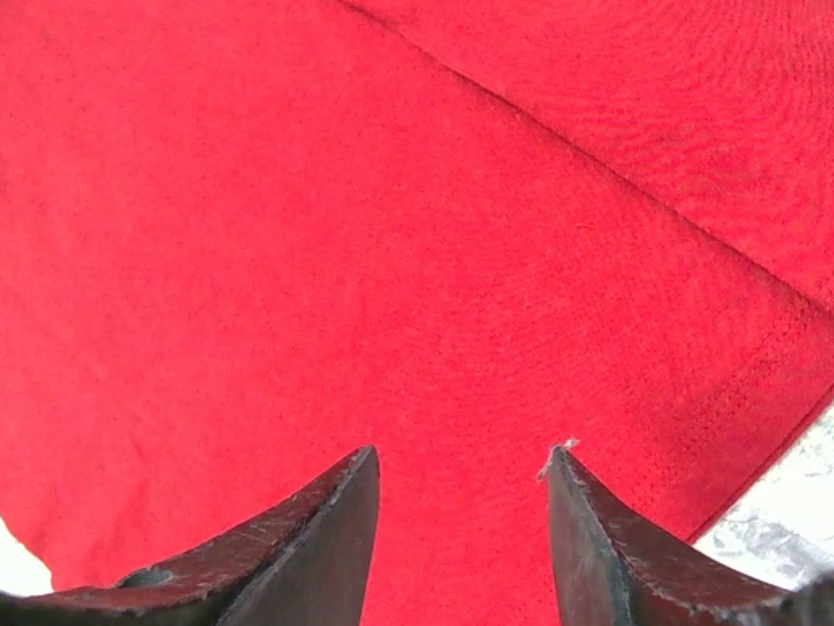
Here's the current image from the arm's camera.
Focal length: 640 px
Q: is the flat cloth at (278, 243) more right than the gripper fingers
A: nope
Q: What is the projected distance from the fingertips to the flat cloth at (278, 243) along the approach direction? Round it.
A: 0.13 metres ahead.
